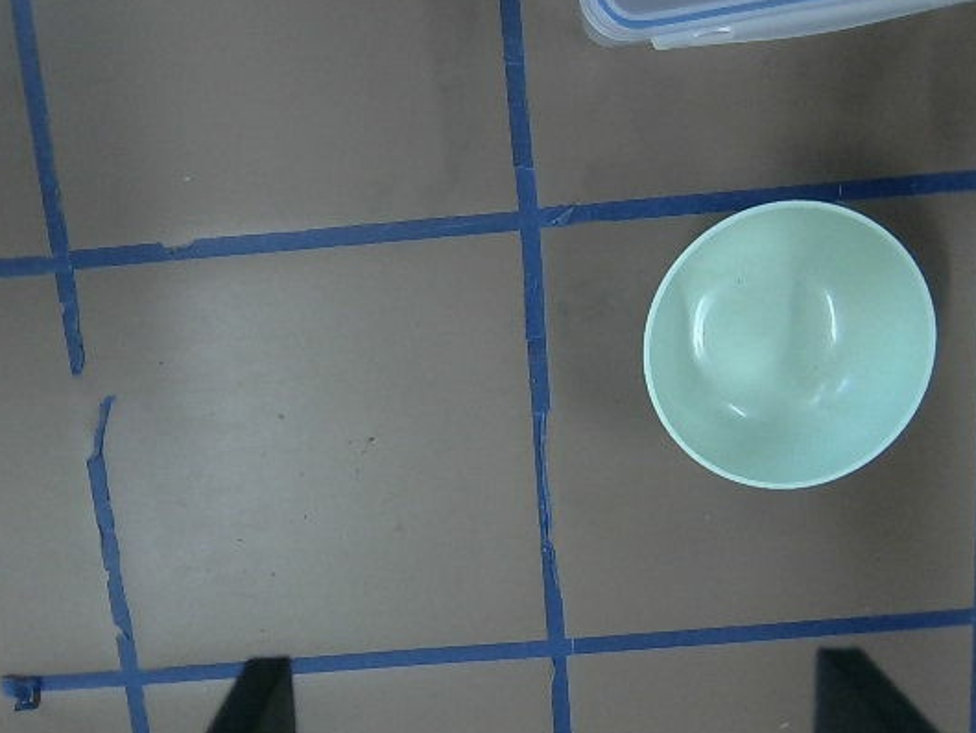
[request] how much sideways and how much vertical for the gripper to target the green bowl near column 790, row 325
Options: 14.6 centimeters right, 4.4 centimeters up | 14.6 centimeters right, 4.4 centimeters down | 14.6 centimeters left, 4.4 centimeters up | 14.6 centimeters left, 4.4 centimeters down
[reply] 14.6 centimeters right, 4.4 centimeters up
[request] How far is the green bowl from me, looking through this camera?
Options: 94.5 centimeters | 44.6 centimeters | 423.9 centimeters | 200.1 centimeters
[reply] 44.6 centimeters
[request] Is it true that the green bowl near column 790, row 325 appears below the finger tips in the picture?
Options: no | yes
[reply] no
